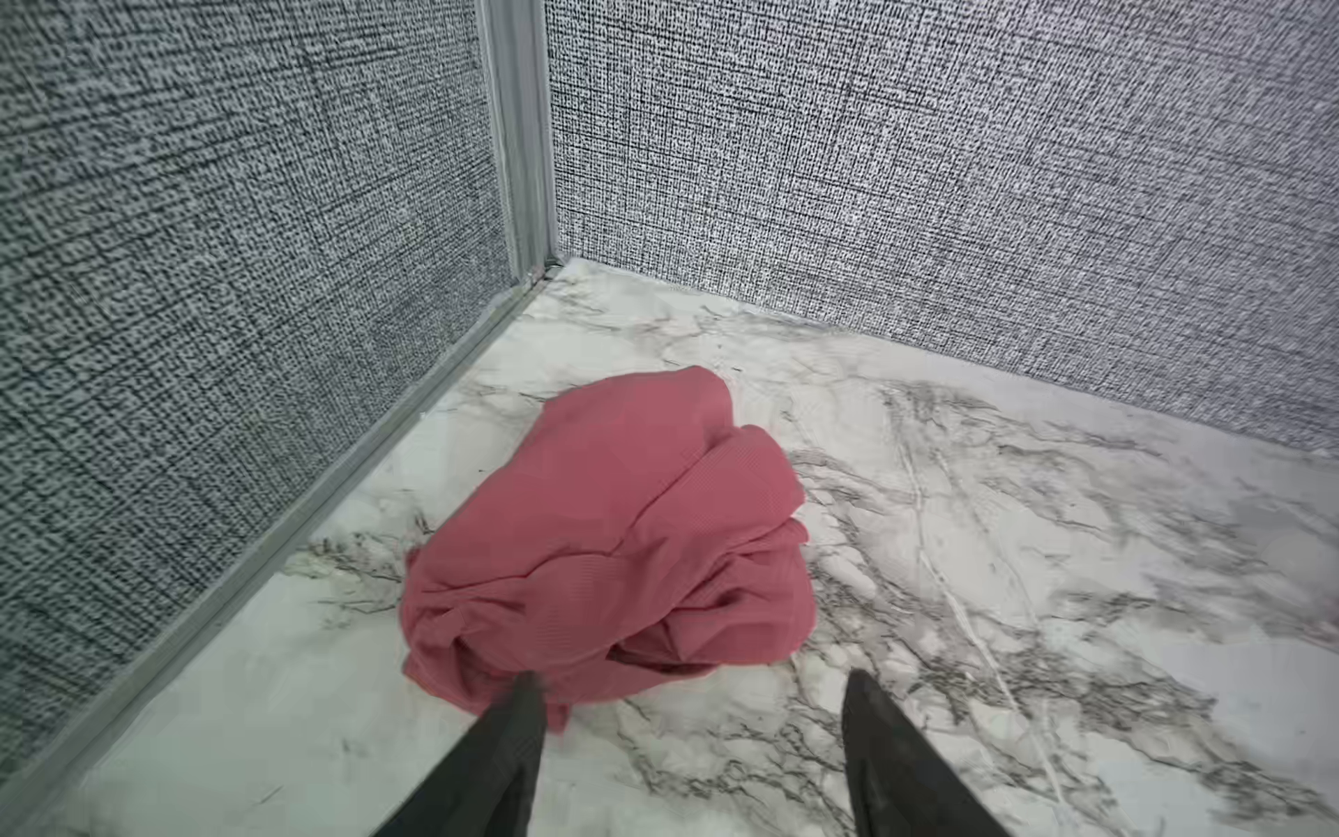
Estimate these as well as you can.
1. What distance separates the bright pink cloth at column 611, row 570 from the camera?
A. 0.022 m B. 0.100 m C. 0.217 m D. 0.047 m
C
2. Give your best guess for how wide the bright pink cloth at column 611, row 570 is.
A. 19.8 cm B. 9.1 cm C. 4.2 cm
A
